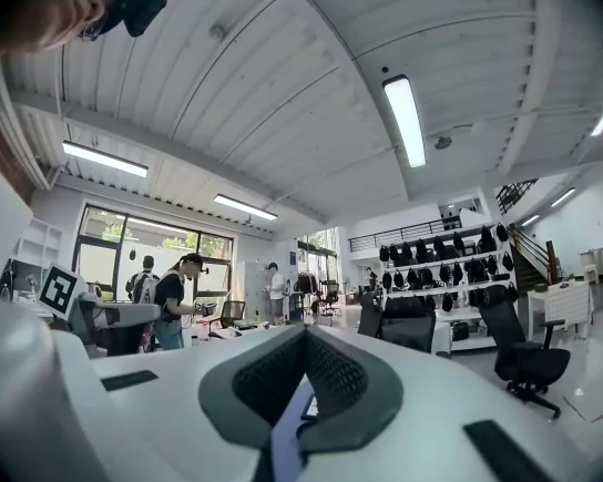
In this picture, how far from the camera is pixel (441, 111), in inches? 48.1 in.
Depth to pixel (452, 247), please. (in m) 1.985 m.
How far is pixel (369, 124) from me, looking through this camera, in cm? 157.7 cm.
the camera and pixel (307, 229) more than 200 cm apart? Yes.
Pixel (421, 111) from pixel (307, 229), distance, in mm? 3426 mm.
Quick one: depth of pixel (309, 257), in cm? 535.5 cm.
